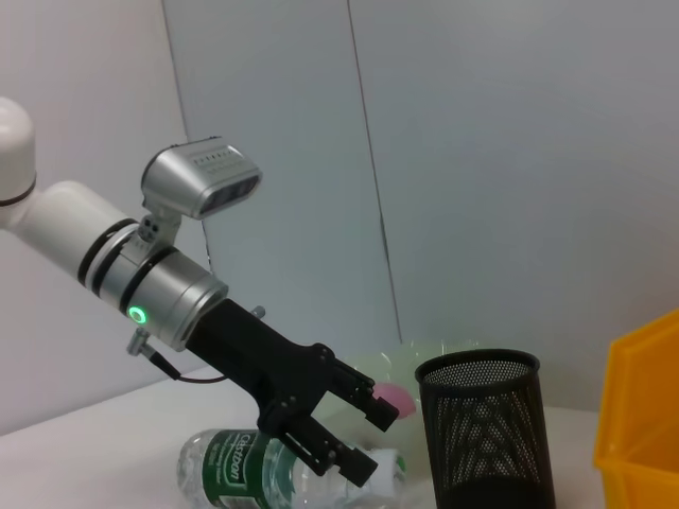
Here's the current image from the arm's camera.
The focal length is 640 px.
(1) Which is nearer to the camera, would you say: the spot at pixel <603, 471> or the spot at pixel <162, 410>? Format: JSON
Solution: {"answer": "spot at pixel <603, 471>"}
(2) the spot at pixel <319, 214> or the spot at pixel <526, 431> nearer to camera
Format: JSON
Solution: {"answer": "spot at pixel <526, 431>"}
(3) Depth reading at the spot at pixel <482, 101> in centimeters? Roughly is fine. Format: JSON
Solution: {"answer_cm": 61}
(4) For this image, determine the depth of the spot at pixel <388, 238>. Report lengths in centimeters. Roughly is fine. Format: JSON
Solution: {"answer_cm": 73}
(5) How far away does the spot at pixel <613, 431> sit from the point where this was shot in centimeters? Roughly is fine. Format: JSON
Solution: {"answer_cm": 36}
